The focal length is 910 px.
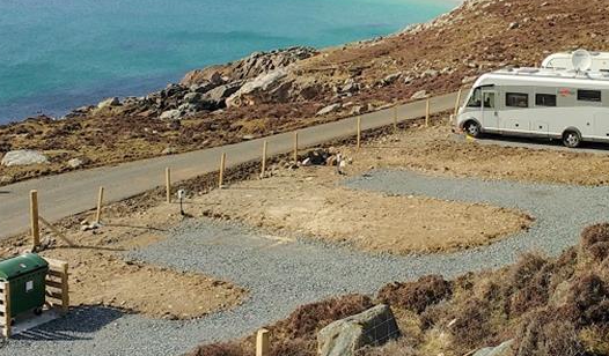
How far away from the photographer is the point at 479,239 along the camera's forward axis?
19286 mm

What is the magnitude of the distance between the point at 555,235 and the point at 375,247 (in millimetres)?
3838

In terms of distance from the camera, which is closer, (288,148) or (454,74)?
(288,148)

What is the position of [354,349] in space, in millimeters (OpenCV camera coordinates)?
(668, 2193, 11949)

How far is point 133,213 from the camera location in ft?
80.3

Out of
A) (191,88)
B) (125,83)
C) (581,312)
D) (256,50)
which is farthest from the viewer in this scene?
(256,50)

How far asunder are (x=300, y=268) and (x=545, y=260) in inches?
271

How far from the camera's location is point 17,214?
987 inches

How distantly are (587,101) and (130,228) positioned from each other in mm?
12884

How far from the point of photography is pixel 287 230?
70.6 ft

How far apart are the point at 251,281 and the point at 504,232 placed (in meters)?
5.43

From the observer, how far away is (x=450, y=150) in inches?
1064

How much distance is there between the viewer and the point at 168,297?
1844 centimetres

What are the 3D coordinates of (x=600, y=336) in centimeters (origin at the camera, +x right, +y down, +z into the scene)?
(297, 162, 898)

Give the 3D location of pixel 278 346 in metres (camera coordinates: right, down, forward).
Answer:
(-0.34, 2.48, 14.00)

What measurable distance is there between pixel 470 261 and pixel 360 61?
32.2 meters

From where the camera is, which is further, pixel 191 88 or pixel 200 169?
pixel 191 88

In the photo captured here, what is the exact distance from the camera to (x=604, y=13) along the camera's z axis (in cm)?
5119

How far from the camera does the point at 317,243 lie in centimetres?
2043

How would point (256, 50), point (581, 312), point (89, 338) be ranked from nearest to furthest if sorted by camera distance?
point (581, 312) < point (89, 338) < point (256, 50)

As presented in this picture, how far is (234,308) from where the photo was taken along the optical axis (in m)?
17.4

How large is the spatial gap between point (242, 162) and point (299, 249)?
8453mm

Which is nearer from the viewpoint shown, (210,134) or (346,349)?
(346,349)
